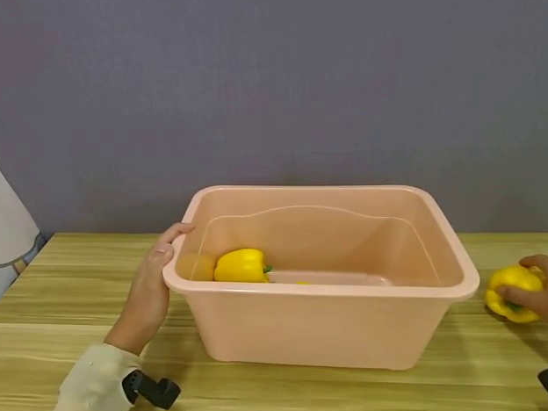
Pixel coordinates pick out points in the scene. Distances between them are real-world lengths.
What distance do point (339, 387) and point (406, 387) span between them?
0.08 m

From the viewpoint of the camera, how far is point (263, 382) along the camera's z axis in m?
0.48

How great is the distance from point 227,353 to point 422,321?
0.23 metres

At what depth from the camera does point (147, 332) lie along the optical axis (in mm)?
416

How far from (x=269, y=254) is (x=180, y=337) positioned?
0.20 meters

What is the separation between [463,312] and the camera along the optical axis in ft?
1.91

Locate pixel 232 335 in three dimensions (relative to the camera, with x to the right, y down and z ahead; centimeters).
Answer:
(-4.9, 17.0, 46.4)

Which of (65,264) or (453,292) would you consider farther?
(65,264)

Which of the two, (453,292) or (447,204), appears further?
(447,204)

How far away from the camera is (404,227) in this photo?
57.6 centimetres

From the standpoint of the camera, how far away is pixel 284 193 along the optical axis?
57.6 centimetres

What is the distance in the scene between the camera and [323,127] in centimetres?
59.6

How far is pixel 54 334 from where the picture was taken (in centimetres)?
54.5

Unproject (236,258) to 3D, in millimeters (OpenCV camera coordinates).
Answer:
(-56, 88, 586)

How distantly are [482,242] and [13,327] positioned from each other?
2.515ft

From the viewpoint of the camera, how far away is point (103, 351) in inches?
15.16

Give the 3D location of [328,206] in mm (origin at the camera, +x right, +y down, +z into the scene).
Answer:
(78, 1, 584)

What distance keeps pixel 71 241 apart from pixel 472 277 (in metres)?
0.68

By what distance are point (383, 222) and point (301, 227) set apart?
0.390 ft

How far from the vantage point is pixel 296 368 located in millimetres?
497
